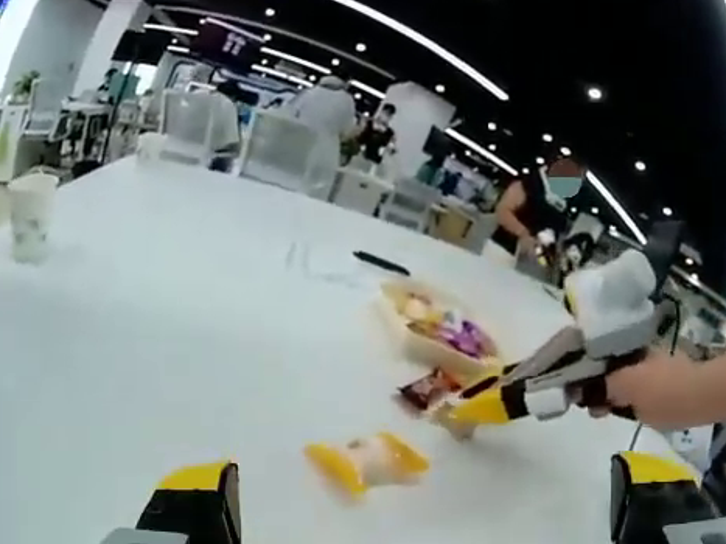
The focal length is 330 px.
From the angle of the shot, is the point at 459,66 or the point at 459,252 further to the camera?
the point at 459,66

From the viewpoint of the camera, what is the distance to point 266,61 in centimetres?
516.6

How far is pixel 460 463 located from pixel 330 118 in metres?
2.16

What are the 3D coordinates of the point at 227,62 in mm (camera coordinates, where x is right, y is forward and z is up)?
(-1147, 2097, 1676)

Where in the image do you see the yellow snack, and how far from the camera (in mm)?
[364,462], 192 mm

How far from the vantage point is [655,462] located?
0.06 m

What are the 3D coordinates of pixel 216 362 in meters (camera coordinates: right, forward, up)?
(-0.126, 0.252, -0.072)

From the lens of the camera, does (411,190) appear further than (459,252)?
Yes

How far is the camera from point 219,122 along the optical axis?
1.72 metres

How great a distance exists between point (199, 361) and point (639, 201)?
20.025 feet

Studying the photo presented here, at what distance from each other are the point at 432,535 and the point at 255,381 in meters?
0.18

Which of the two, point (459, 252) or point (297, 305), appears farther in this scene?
point (459, 252)

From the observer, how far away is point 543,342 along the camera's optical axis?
0.63 m

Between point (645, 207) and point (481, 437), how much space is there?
596.2cm

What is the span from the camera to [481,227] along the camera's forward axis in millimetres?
4579

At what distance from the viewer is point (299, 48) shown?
4.90 m

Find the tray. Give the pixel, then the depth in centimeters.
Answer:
(411,336), 37.7 centimeters

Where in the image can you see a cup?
(31, 216)

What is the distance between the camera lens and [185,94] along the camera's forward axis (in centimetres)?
156.7

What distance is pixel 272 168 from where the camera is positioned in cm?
175.0
